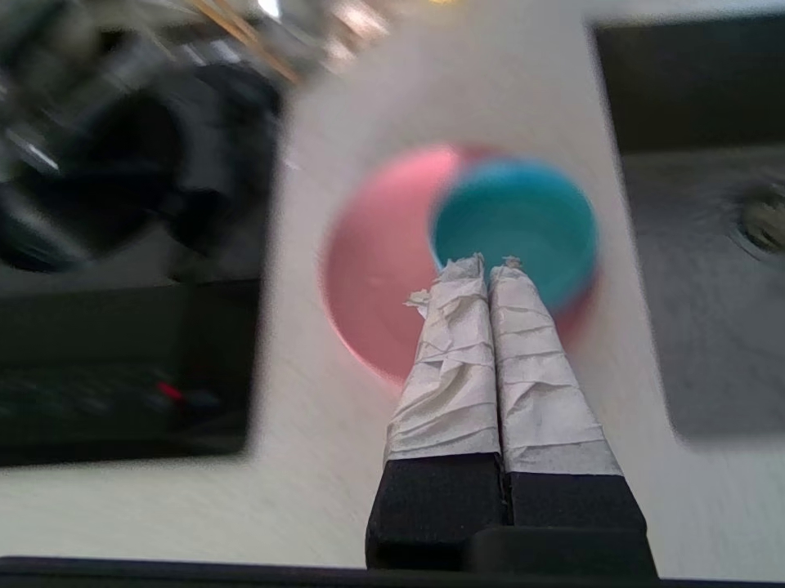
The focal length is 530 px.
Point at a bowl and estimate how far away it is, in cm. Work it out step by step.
Location: (527, 220)
Edge pixels: (441, 198), (596, 254)
Size in pixels = sqrt((596 - 441)**2 + (254 - 198)**2) = 165 px
True size ~ 11.6 cm
Depth = focal length * true size / size in pixels = 530 * 11.6 / 165 = 37.3 cm
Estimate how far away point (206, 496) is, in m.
0.372
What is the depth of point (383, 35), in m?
0.532
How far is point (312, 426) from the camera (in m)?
0.386
